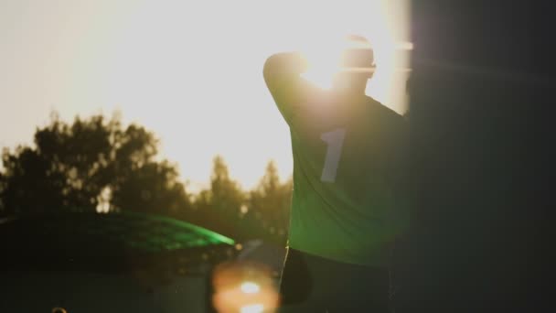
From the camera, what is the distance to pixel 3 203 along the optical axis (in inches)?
2095

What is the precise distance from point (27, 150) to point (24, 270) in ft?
159

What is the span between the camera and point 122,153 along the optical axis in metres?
59.6

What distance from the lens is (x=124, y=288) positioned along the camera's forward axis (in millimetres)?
10312

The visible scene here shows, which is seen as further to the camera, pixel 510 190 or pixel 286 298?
pixel 286 298

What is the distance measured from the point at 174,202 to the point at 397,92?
5717cm

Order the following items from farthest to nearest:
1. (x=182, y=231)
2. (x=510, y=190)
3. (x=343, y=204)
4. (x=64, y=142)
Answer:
1. (x=64, y=142)
2. (x=182, y=231)
3. (x=343, y=204)
4. (x=510, y=190)

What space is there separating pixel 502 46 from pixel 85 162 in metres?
60.1

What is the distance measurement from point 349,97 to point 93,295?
898 cm

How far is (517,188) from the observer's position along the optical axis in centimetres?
161

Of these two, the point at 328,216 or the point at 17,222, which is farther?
the point at 17,222

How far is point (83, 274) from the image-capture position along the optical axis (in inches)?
415

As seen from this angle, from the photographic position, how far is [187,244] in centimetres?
1234

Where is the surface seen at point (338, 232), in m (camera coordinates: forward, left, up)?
(2.11, -0.22, -0.27)

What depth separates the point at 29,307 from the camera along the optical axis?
31.9ft

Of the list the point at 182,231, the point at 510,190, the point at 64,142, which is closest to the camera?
the point at 510,190

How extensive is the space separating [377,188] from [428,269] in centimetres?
41

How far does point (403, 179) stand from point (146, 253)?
33.7ft

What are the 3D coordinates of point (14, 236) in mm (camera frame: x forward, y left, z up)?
(12023, 5454, -1654)

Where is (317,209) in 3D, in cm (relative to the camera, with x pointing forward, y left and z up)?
(221, -15, -20)

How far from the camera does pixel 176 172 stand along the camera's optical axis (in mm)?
59344

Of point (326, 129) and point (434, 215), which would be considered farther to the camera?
point (326, 129)

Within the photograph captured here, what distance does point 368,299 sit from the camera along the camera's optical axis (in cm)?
196
